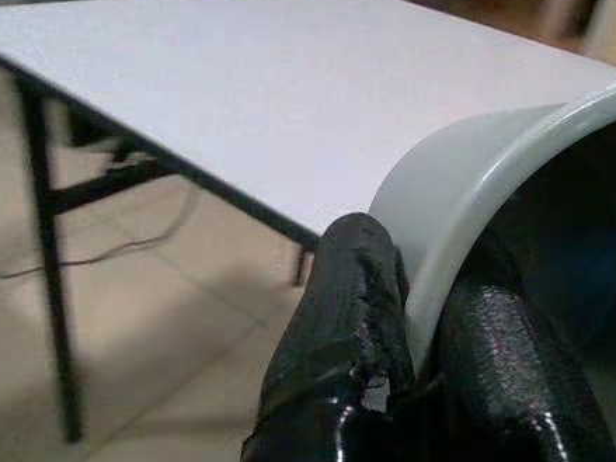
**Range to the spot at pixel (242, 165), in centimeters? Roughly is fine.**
40cm.

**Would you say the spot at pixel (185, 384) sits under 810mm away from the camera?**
no

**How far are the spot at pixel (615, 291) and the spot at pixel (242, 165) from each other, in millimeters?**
About 305mm apart.

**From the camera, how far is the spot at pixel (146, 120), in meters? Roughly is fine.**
0.44m, roughly.

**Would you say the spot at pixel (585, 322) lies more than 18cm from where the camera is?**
no

